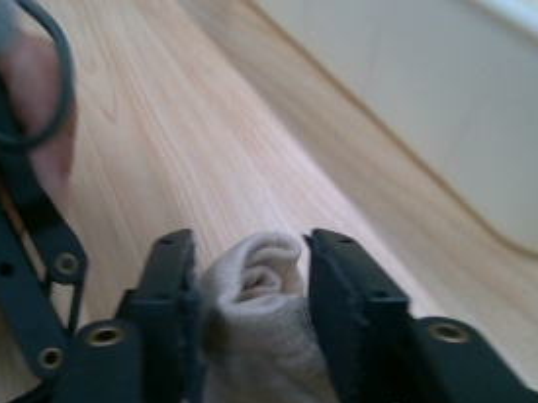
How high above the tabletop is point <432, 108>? 31 mm
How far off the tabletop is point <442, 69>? 48 mm
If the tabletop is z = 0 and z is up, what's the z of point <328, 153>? 0 mm
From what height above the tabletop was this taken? 147 mm
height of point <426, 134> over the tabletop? 18 mm
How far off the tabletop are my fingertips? 50 mm
